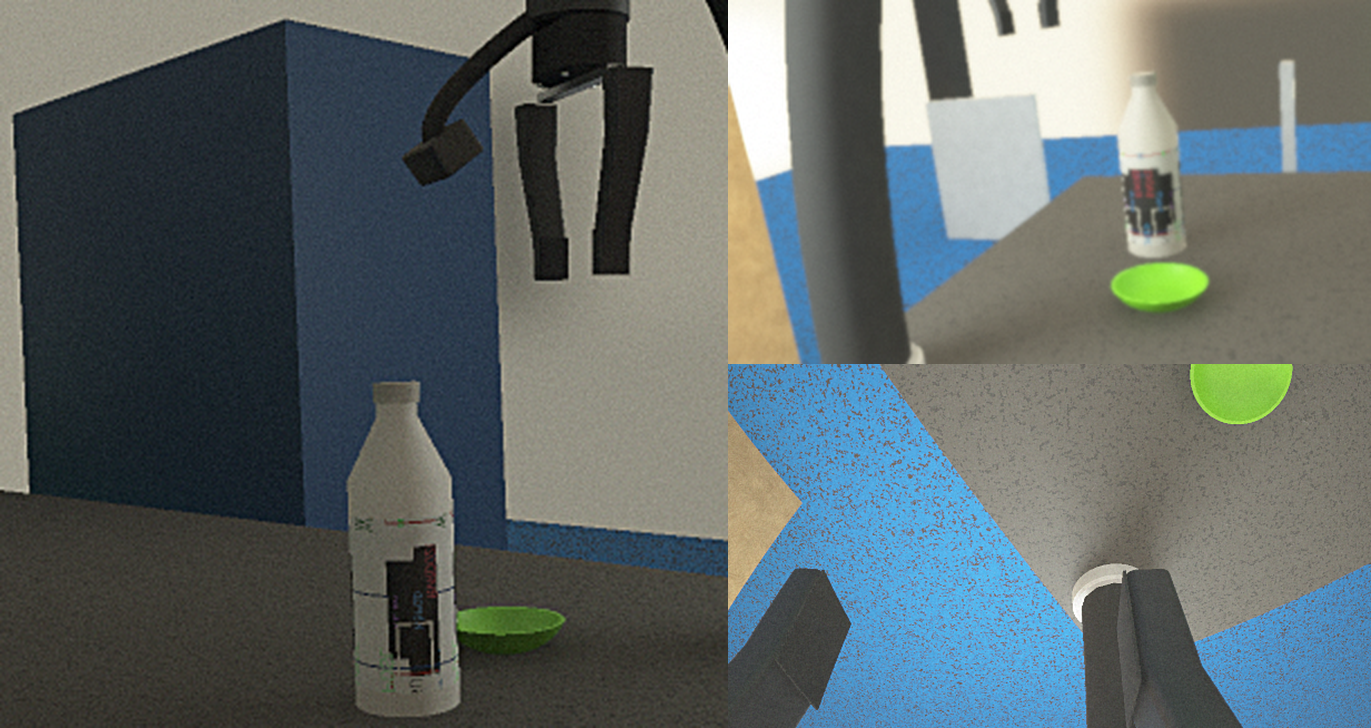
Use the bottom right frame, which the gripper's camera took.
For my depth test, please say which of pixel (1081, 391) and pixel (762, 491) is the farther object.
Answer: pixel (762, 491)
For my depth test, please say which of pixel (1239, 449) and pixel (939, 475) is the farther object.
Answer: pixel (939, 475)
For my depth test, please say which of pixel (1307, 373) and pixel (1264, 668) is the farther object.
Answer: pixel (1264, 668)
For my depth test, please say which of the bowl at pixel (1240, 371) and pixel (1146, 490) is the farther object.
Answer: pixel (1146, 490)
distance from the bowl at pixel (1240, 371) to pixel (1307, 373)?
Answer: around 0.070m
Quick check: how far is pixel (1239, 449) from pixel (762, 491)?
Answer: around 1.295m
